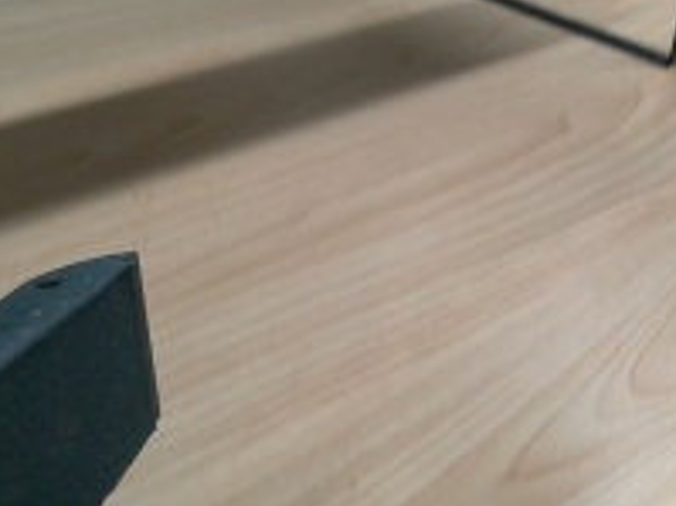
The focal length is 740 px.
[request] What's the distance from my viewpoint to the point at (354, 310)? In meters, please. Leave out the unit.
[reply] 0.132
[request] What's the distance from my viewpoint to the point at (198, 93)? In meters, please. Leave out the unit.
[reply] 0.219
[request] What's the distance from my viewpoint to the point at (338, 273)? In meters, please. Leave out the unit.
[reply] 0.141
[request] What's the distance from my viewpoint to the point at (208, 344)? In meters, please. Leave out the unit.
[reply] 0.129
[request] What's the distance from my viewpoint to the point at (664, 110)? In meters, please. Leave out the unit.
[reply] 0.196
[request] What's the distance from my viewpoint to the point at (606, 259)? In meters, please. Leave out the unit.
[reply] 0.139
